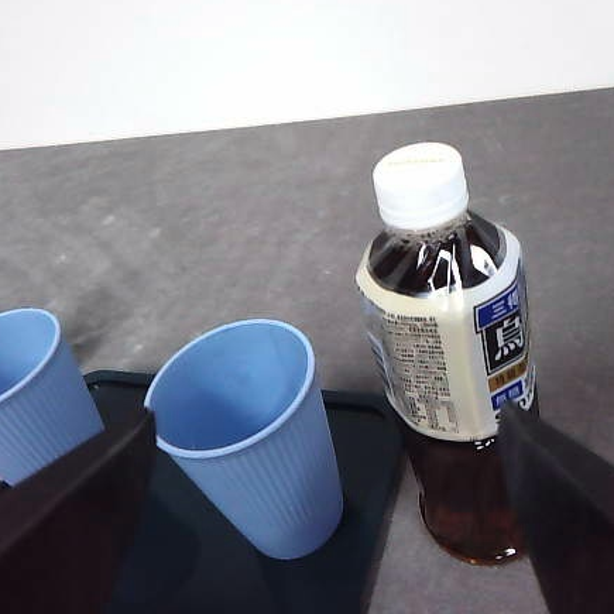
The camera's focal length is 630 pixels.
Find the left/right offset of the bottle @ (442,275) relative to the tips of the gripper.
The lateral offset of the bottle @ (442,275) from the gripper fingertips is 3.8 centimeters to the right.

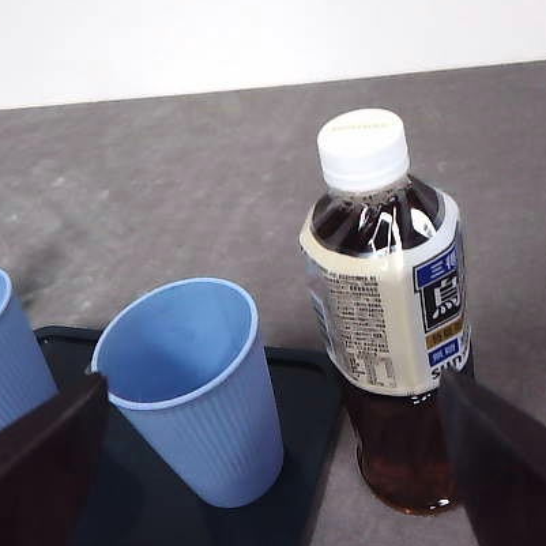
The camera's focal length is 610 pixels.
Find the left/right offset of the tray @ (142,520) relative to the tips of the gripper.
The lateral offset of the tray @ (142,520) from the gripper fingertips is 7.2 centimeters to the left.

